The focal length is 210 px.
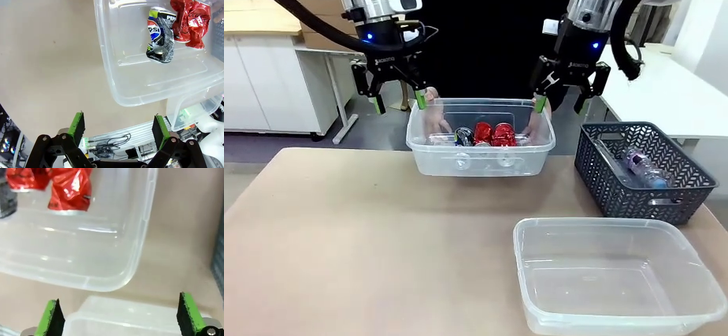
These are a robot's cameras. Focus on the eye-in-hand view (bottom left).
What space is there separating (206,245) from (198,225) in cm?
4.5

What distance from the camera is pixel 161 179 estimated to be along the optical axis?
0.349 m

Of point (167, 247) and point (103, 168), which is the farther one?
point (167, 247)

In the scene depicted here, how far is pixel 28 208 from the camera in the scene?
0.363 metres

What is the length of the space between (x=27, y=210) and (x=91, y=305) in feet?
0.759

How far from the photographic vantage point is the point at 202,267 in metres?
0.398

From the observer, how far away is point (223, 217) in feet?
1.114

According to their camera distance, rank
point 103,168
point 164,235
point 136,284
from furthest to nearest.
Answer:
1. point 136,284
2. point 164,235
3. point 103,168

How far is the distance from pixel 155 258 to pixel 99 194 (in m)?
0.161

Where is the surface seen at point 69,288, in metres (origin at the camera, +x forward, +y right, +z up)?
(0.457, -0.094, -0.080)

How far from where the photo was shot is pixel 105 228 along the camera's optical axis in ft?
1.197

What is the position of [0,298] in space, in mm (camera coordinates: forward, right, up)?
(501, -296, -123)

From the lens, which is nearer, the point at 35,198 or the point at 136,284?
the point at 35,198

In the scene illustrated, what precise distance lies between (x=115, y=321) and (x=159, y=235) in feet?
0.578

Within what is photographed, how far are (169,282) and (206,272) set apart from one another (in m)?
0.080

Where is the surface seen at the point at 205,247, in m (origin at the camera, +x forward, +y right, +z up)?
(0.382, 0.180, 0.008)

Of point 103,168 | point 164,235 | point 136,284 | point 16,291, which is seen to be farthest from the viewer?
point 16,291

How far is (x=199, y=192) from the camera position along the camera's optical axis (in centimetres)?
34.7

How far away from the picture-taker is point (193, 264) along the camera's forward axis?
39.7cm

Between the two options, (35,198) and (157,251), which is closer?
(35,198)

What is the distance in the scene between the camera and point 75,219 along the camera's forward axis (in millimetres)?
364

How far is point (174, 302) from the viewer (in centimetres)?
43.4

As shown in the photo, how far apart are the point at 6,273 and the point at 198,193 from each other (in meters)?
0.454
